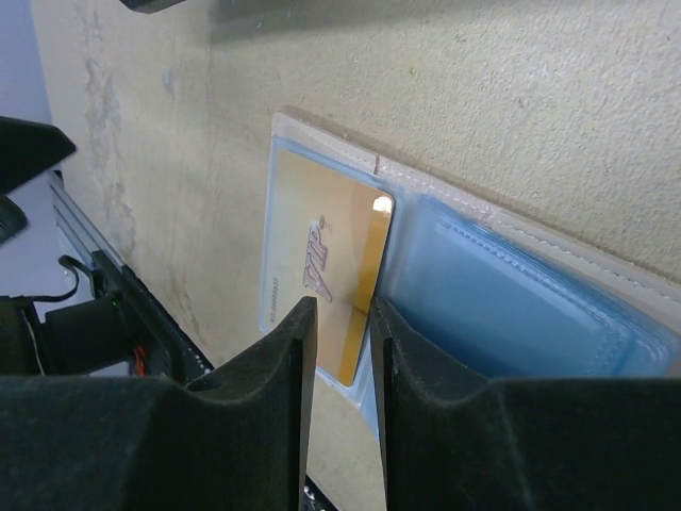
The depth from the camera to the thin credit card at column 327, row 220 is 159 millimeters.
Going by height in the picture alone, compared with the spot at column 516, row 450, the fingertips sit higher.
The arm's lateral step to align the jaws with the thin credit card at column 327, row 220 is 7 millimeters to the left.
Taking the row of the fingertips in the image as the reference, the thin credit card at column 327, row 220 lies above it.
